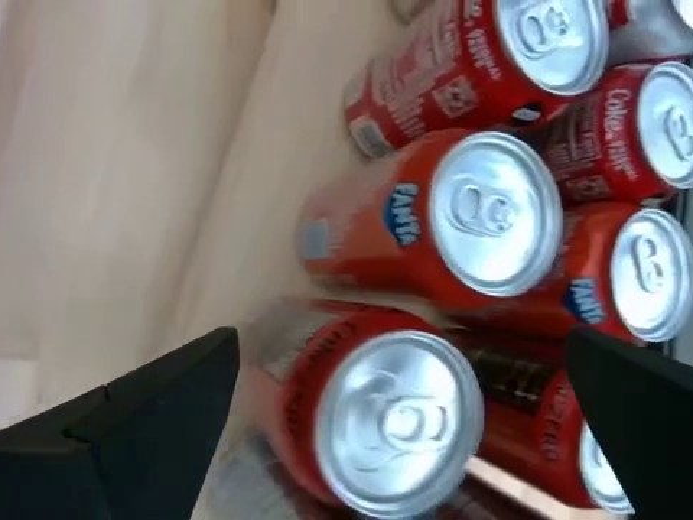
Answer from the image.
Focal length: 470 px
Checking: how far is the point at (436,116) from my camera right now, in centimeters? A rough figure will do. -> Roughly 19 centimeters.
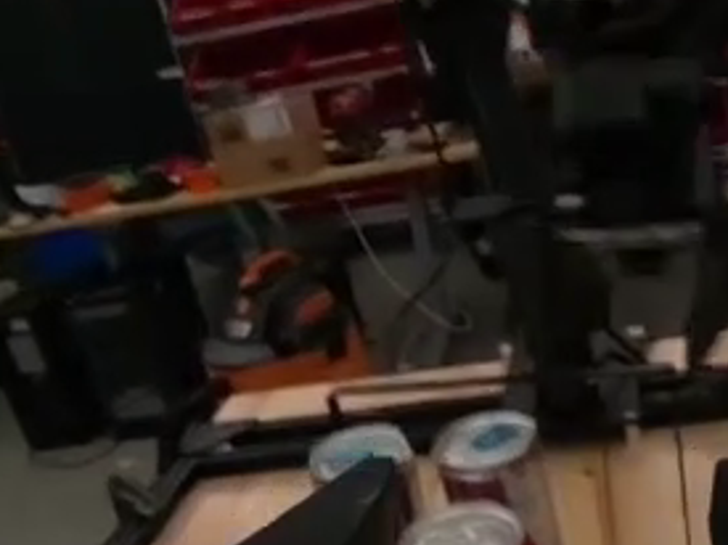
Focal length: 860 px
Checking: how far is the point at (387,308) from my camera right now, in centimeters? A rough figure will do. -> Roughly 359 centimeters.
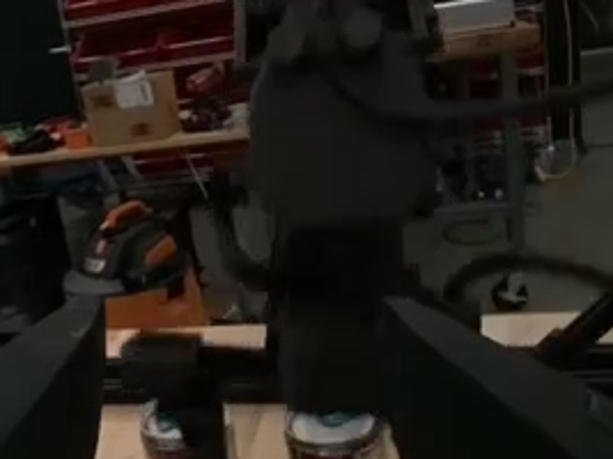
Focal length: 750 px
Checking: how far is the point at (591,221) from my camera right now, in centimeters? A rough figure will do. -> Roughly 365 centimeters.
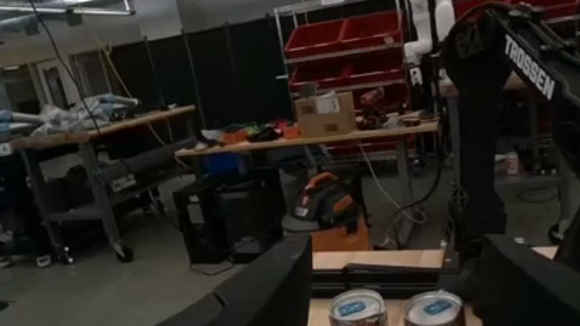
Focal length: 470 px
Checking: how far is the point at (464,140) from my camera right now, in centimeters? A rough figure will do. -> Roughly 58 centimeters.
